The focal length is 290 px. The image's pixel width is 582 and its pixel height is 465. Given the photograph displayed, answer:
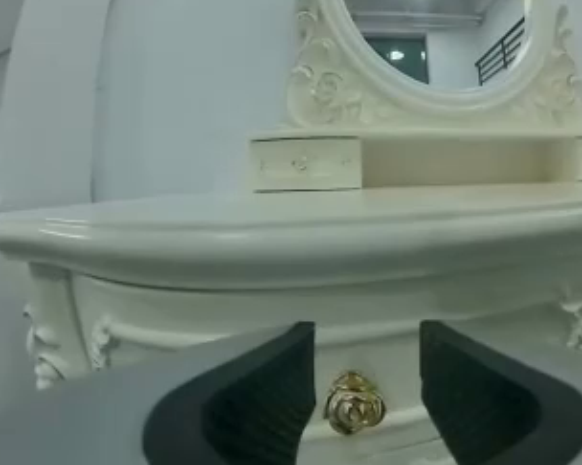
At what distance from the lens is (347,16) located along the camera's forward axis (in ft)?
1.56

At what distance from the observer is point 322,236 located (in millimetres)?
137

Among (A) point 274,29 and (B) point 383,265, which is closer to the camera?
(B) point 383,265

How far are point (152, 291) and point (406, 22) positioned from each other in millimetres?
658

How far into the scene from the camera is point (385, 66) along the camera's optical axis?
1.553ft

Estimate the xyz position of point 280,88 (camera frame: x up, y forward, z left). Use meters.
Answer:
(0.288, 0.549, 0.031)

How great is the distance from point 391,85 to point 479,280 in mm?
463

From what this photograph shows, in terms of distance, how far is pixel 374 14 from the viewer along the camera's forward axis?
1.614ft

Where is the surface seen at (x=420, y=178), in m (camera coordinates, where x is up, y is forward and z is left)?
(0.093, 0.473, -0.228)

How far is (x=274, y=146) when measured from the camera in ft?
1.43

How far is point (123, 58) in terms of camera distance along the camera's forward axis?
63.0 cm

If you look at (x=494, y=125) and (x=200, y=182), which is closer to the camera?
(x=494, y=125)

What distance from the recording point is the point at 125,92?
0.64 m

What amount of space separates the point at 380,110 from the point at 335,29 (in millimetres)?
189

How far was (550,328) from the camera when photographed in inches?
5.59

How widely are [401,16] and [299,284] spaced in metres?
0.63

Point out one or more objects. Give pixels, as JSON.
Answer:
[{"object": "oval mirror", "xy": [420, 0]}, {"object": "small gold knob", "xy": [355, 408]}]

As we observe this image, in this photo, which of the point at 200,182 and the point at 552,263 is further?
the point at 200,182
